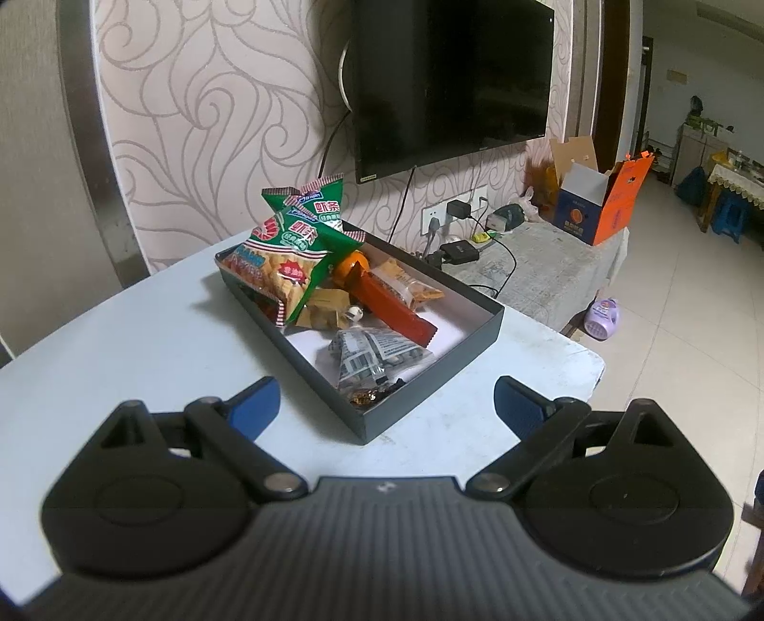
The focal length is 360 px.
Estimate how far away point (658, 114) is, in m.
3.249
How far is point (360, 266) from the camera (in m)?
0.370
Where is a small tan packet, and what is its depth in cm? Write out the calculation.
Position in the image: (324, 311)
Edge pixels: (303, 309), (347, 309)
Size in the image = 347 − 303 = 44 px
Real size ≈ 4.4 cm
Depth = focal length × real size ÷ size in the image = 360 × 4.4 ÷ 44 = 36.0 cm
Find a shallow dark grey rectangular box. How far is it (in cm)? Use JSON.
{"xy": [370, 423], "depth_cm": 23.9}
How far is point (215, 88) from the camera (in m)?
0.487
